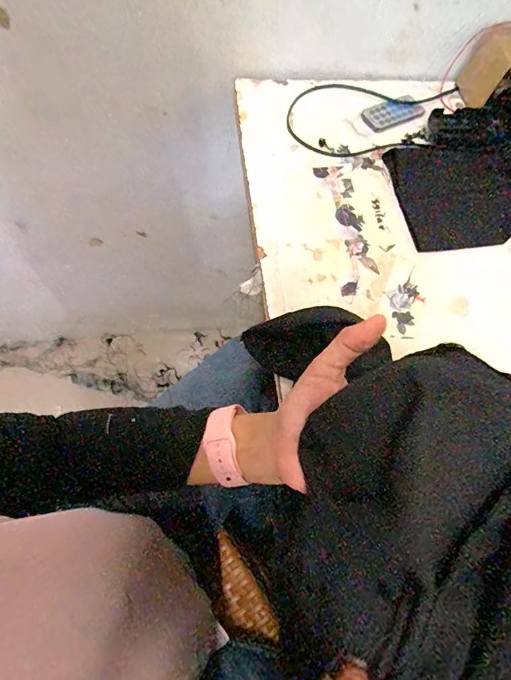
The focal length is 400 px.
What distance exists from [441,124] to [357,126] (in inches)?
4.11

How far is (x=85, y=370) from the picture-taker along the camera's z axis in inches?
45.34

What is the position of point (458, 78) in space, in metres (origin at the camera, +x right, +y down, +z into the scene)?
(0.277, -0.359, 0.549)

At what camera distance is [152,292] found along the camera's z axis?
1.050 metres

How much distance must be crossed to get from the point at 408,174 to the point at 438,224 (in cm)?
7.6

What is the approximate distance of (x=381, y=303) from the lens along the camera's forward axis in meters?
0.418

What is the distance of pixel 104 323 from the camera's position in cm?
110.0

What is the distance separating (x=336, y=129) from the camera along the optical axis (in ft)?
1.653

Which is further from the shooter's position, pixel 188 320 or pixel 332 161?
pixel 188 320

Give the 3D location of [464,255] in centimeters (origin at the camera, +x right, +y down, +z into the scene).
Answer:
(23.4, -9.5, 44.8)

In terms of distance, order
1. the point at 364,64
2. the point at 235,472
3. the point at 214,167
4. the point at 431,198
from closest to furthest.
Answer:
the point at 235,472 → the point at 431,198 → the point at 364,64 → the point at 214,167

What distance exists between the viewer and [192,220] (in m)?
0.855

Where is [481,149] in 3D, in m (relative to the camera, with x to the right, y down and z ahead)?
(0.277, -0.235, 0.492)

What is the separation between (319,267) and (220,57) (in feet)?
1.047

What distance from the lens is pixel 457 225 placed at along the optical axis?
1.512 ft

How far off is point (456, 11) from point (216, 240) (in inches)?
21.80

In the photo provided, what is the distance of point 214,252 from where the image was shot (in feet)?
3.049

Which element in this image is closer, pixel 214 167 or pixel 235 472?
pixel 235 472

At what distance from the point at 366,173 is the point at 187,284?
632mm

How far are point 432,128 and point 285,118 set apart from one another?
18.6 centimetres

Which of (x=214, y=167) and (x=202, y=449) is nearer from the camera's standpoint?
(x=202, y=449)

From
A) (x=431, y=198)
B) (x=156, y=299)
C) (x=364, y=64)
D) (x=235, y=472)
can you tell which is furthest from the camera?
(x=156, y=299)

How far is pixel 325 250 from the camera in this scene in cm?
43.9
